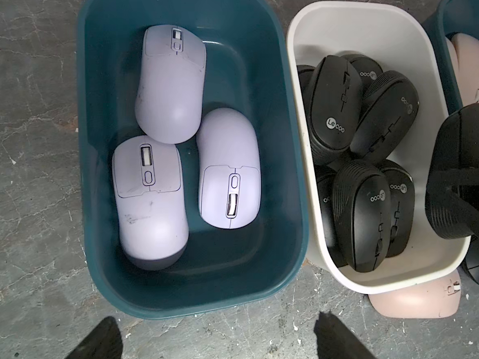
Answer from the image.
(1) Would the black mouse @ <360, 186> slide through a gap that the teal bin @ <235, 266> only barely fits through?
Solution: yes
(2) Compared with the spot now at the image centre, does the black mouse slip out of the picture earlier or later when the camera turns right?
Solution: later
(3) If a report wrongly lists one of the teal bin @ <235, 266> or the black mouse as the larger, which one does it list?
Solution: the black mouse
